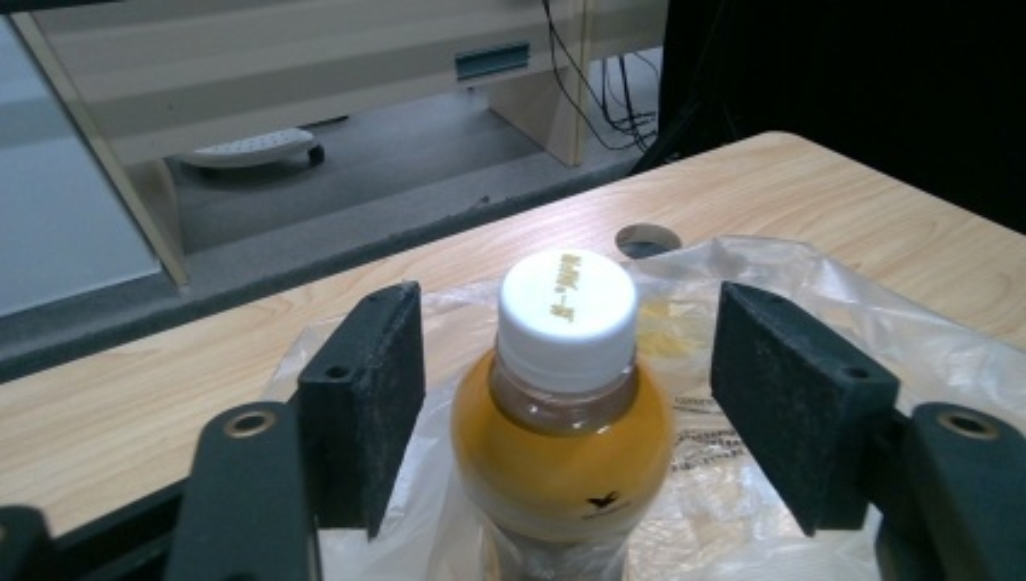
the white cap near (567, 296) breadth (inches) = 1.1
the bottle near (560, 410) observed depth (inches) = 4.5
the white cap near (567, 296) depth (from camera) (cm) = 10.8
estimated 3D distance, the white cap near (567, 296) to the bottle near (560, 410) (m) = 0.025
